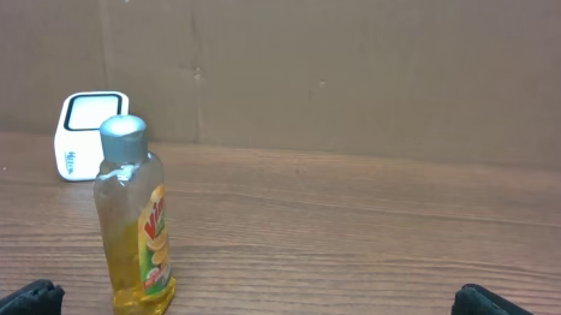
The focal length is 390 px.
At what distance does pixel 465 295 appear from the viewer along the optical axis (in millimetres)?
92

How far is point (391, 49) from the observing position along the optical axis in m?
0.56

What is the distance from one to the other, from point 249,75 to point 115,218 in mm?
366

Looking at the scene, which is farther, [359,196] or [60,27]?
[60,27]

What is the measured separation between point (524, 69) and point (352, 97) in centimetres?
24.0

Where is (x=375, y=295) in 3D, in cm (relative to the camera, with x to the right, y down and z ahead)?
(8.6, 12.5, 35.5)

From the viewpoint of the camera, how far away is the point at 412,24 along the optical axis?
545mm

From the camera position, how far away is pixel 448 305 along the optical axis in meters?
0.35

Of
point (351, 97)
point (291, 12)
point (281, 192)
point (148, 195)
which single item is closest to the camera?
point (148, 195)

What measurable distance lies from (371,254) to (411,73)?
293 mm

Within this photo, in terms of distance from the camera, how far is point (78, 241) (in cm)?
39.9

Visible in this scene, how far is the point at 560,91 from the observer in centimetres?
56.8

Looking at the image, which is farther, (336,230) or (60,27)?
(60,27)

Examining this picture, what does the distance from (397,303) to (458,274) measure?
3.22 inches

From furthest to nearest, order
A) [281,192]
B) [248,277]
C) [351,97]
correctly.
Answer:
[351,97], [281,192], [248,277]

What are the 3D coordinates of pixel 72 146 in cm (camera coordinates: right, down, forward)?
(-26.7, -1.5, 48.9)

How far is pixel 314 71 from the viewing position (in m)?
0.58

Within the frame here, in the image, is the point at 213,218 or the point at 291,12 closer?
the point at 213,218

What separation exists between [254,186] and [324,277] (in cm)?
18.6

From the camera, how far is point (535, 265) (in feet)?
1.33

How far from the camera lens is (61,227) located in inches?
16.42

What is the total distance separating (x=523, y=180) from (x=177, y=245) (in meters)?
0.50

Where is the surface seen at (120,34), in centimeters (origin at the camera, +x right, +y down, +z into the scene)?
(-24.3, -18.7, 58.2)
